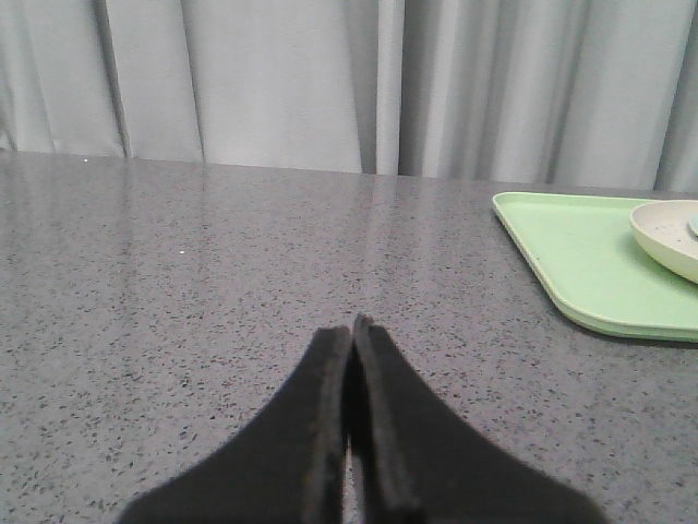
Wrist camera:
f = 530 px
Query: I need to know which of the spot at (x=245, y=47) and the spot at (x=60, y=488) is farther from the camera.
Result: spot at (x=245, y=47)
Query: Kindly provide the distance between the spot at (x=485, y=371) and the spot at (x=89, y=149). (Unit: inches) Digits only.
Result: 22.5
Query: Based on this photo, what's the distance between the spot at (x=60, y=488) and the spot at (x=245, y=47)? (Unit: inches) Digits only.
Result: 20.1
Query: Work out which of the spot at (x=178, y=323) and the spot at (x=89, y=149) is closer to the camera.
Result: spot at (x=178, y=323)
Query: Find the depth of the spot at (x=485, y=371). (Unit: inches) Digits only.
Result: 10.9
